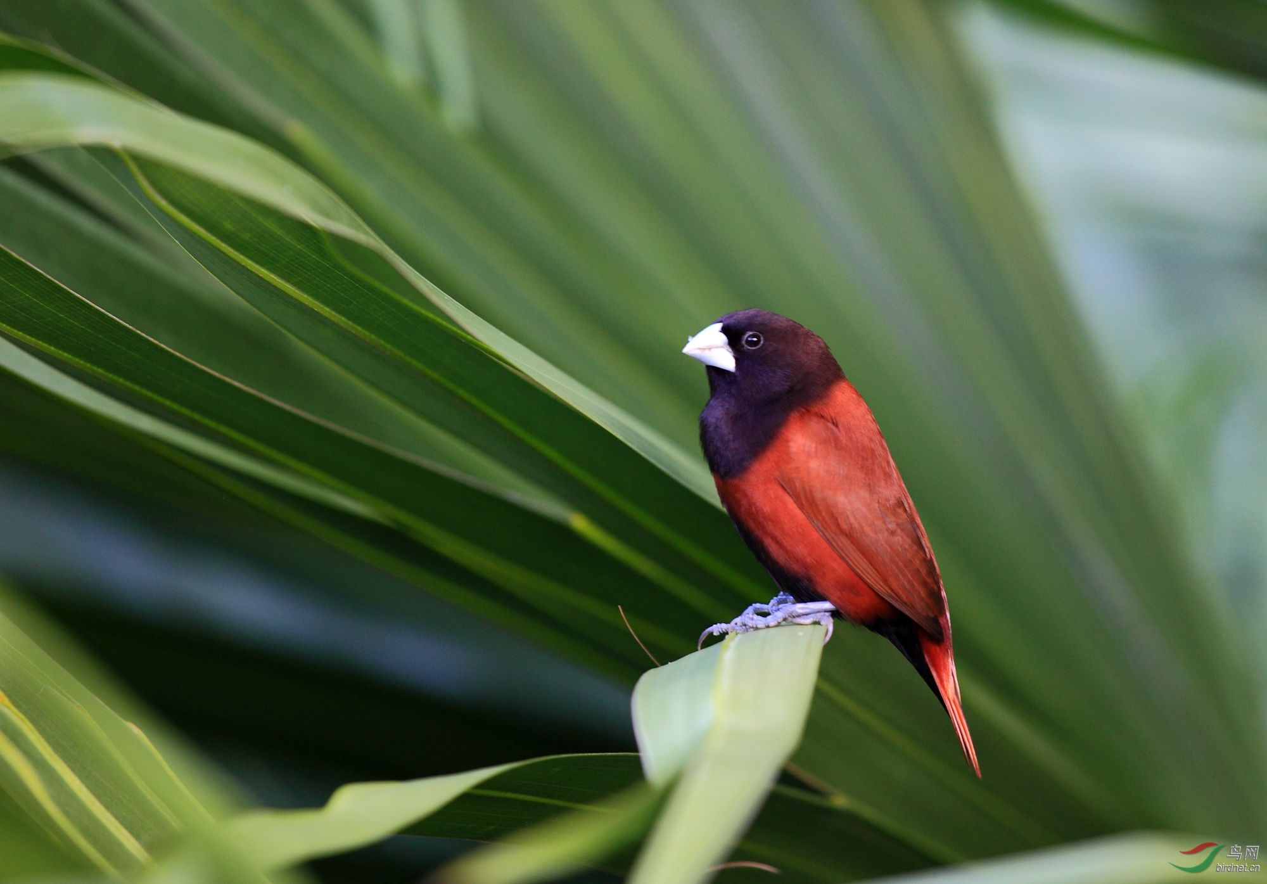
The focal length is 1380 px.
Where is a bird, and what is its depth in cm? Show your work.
Pixel: (818, 495)
Edges: (719, 320), (978, 777)
Apparent size = sqrt((978 - 719)^2 + (777 - 320)^2) = 525 px
Real size: about 11.0 cm
Depth = focal length * real size / apparent size = 1380 * 11.0 / 525 = 28.9 cm
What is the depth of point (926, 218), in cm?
37.0
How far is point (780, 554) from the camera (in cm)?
28.1
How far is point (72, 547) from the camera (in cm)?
32.9
